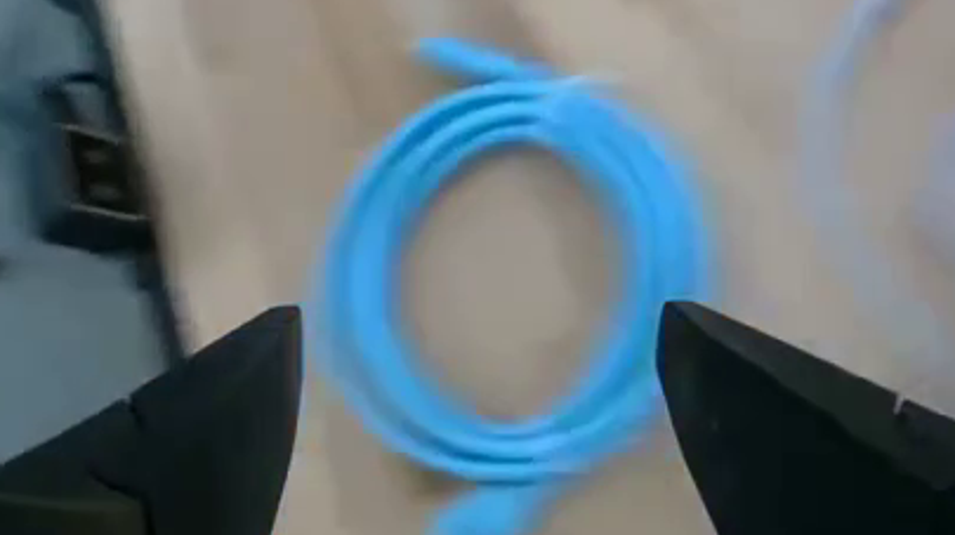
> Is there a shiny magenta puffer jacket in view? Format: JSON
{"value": false}
> Point to a blue coil. Format: JSON
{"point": [508, 281]}
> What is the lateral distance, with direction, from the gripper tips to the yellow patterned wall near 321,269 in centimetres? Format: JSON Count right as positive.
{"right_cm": null}
